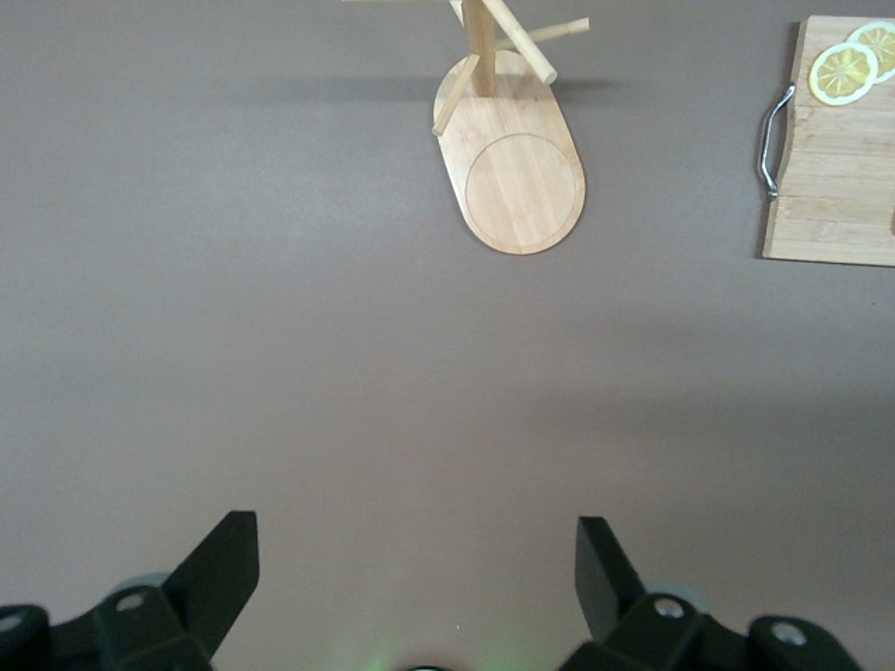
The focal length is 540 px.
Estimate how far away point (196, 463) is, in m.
0.678
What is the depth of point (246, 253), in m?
0.630
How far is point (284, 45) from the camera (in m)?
0.590
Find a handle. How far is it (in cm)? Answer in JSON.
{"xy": [790, 90], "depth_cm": 55.0}
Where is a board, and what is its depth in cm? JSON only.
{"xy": [508, 147], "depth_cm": 58.1}
